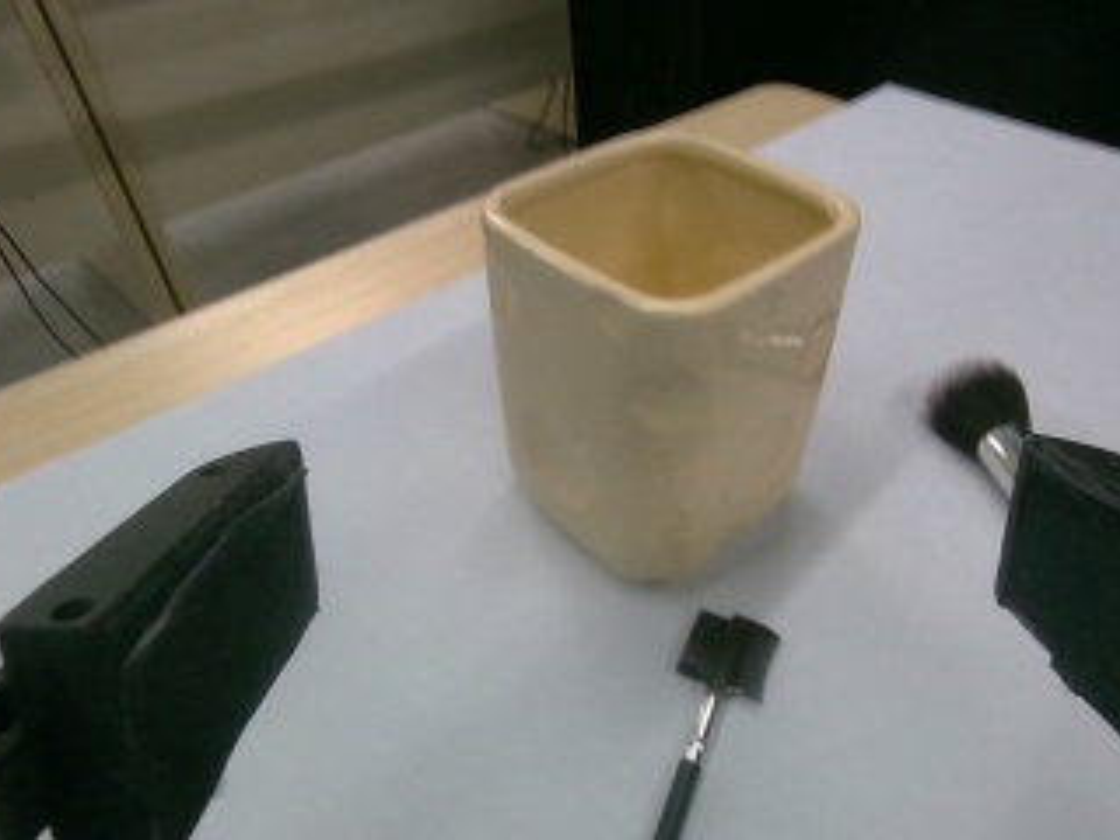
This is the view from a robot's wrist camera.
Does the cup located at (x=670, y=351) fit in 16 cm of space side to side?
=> yep
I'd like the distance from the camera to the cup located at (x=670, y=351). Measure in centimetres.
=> 17.2 cm or so.
